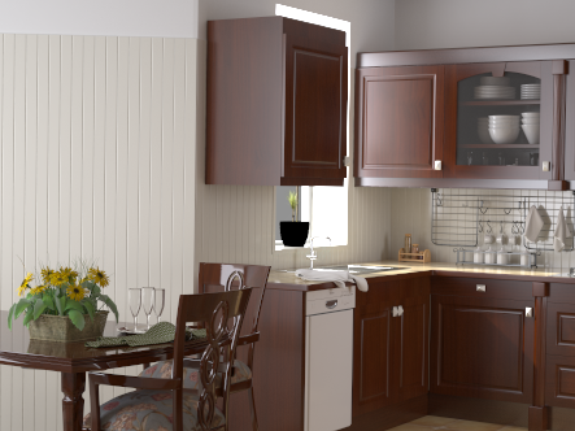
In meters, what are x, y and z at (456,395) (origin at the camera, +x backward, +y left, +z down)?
(-6.17, -0.91, 0.98)

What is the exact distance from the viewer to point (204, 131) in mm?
5534

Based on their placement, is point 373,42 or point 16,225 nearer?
point 16,225

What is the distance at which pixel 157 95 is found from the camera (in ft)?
18.0

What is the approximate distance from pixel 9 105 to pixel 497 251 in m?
2.79

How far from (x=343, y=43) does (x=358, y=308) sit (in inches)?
51.8

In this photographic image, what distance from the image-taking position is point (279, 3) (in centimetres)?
602

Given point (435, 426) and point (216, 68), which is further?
point (435, 426)

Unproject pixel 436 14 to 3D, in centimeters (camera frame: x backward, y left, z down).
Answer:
(-685, -90, -121)

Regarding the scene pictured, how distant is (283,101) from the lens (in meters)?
5.29

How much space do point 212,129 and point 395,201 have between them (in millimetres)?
1846

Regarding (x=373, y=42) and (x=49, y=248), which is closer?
(x=49, y=248)

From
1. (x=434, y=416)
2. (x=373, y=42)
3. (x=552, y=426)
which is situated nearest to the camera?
(x=552, y=426)

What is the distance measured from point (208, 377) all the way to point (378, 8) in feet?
12.5

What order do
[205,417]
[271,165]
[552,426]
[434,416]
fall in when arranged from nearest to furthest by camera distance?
1. [205,417]
2. [271,165]
3. [552,426]
4. [434,416]

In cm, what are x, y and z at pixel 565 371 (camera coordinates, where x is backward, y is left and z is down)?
(-580, -143, 81)

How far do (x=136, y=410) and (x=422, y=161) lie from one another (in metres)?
3.23

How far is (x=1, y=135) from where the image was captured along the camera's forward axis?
5.52m

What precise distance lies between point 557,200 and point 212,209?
2.06 meters

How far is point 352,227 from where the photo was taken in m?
6.67

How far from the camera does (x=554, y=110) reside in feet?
19.4

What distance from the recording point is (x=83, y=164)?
5508 millimetres

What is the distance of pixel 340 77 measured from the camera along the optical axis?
5.68 metres
